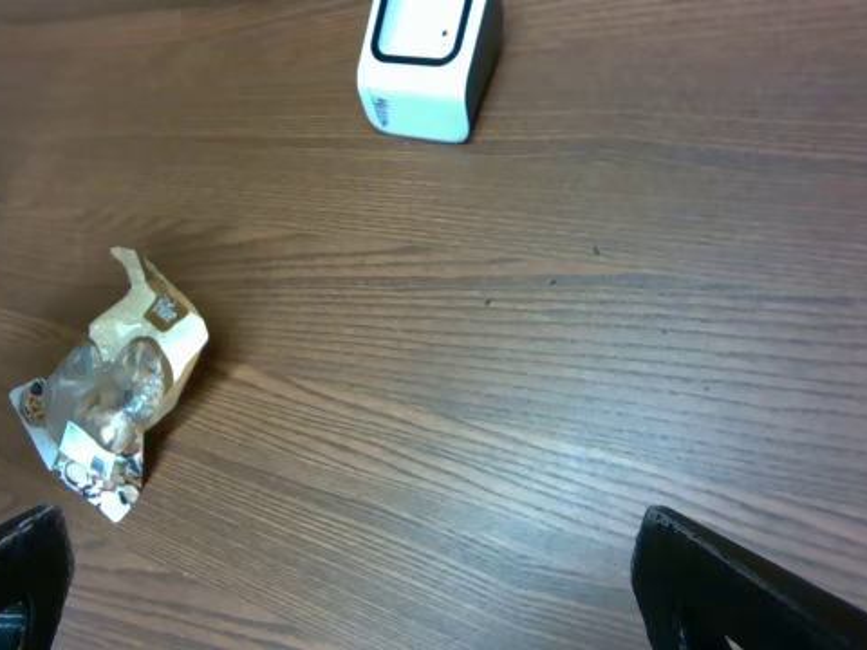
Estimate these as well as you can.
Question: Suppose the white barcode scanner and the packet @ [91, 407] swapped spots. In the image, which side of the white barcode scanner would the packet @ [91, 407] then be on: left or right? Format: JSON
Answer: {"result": "right"}

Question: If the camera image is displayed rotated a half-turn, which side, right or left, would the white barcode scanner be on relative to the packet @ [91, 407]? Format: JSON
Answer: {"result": "left"}

